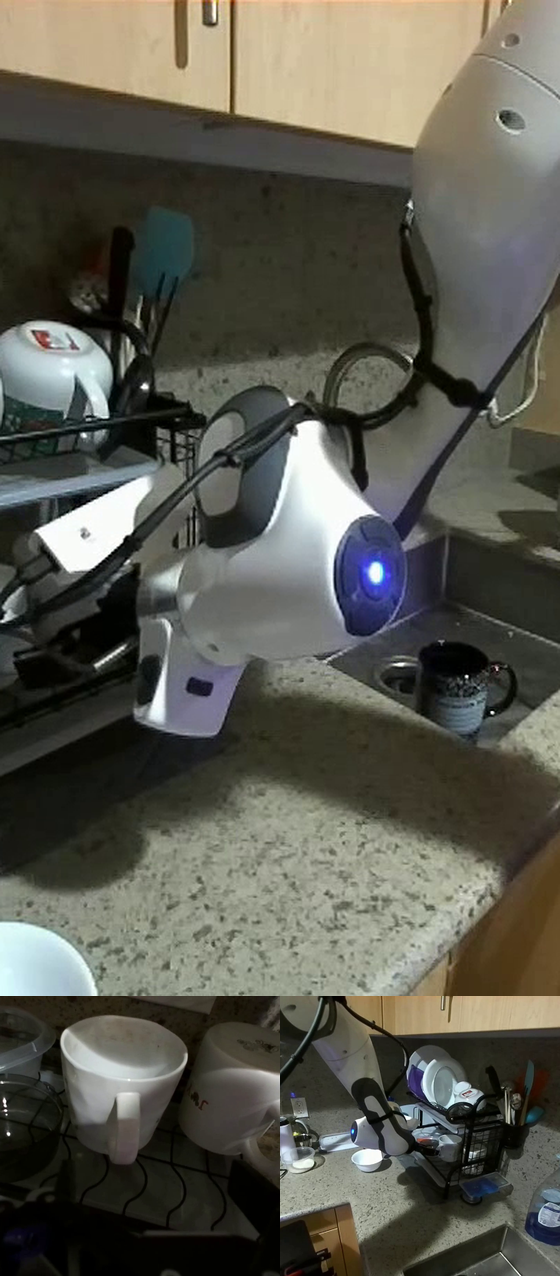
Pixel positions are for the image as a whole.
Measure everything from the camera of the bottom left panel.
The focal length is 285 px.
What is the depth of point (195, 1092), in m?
0.278
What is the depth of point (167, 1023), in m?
0.354
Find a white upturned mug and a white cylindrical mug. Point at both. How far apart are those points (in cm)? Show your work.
White upturned mug: pixel (236, 1091), depth ≈ 24.5 cm
White cylindrical mug: pixel (96, 1111), depth ≈ 22.4 cm
Offset across the image ≈ 12.1 cm
Depth offset = 24.5 − 22.4 = 2.1 cm
Total distance = √(offset across the image² + depth offset²) = √(12.1² + 2.1²) = 12.3 cm
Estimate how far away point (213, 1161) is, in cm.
29.5
